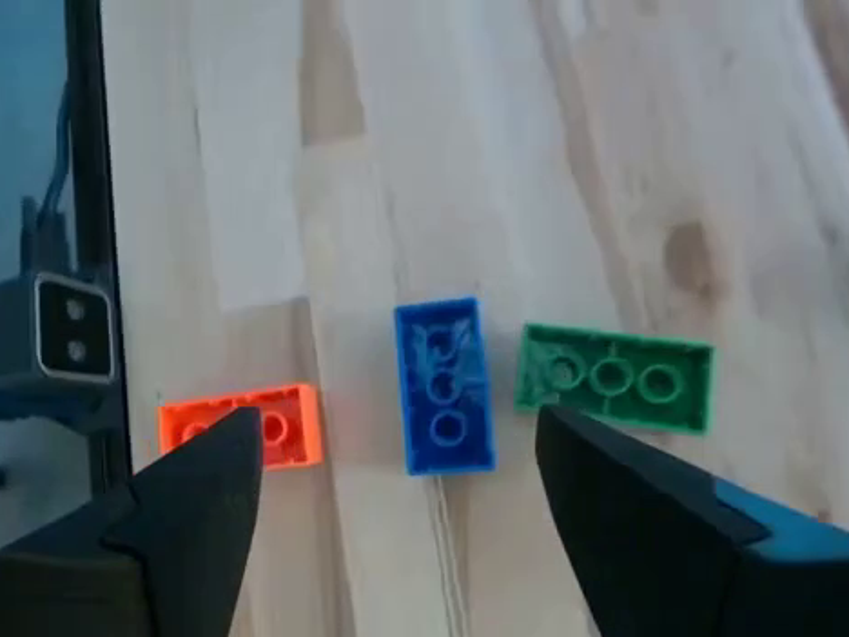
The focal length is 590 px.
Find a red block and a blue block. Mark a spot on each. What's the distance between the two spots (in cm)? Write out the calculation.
Red block: at (280, 429), depth ~ 23.9 cm
Blue block: at (443, 385), depth ~ 22.5 cm
Difference across the image ~ 6.7 cm
Depth difference = 23.9 - 22.5 = 1.4 cm
Distance = sqrt(difference across the image**2 + depth difference**2) = sqrt(6.7**2 + 1.4**2) = 6.8 cm
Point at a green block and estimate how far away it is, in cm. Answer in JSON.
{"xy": [615, 376], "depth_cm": 21.0}
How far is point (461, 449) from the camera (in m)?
0.217
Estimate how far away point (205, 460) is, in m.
0.081
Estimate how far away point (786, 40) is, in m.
0.236
